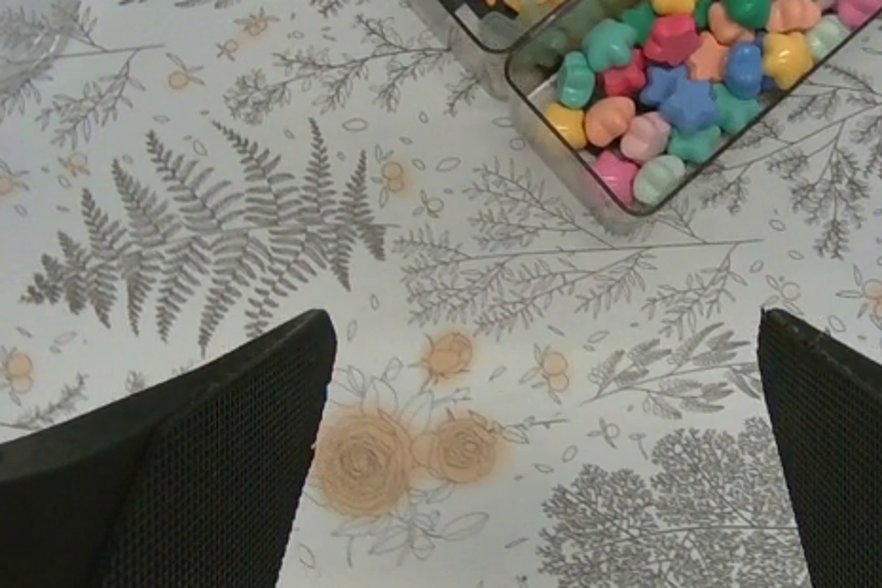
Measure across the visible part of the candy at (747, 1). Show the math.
Real size ≈ 2.0 cm
Edges: (721, 1), (771, 1)
Apparent size = 771 − 721 = 50 px
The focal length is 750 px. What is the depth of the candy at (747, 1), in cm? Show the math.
Distance = focal length × real size ÷ apparent size = 750 × 2.0 ÷ 50 = 30.0 cm
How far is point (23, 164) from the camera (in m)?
0.325
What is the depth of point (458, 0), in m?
0.338
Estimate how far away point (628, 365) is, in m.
0.316
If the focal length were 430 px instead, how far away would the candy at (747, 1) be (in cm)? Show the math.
Distance = focal length × real size ÷ apparent size = 430 × 2.0 ÷ 50 = 17.2 cm
